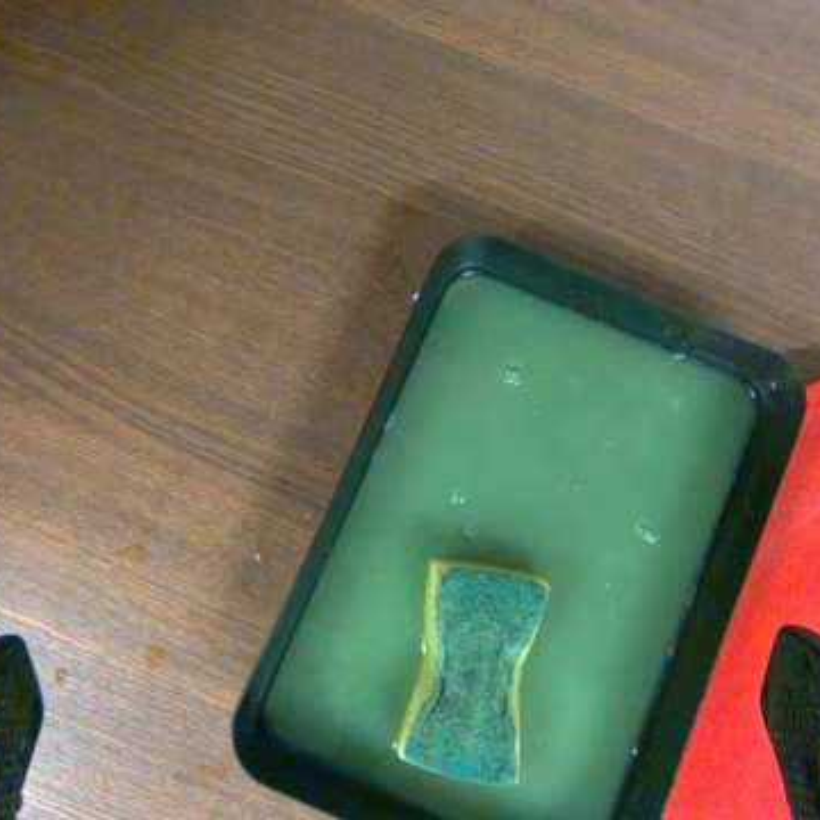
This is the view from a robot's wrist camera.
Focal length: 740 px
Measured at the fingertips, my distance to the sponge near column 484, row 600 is 25.3cm.
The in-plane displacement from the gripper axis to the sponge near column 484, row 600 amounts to 3.6cm to the right and 15.6cm down.
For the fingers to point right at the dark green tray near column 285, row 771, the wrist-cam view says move down.
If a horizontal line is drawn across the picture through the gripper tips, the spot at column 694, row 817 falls below it.
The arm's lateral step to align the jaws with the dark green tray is 5.5cm to the left.
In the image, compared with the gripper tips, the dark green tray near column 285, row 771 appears lower.
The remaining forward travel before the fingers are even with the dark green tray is 16.1cm.
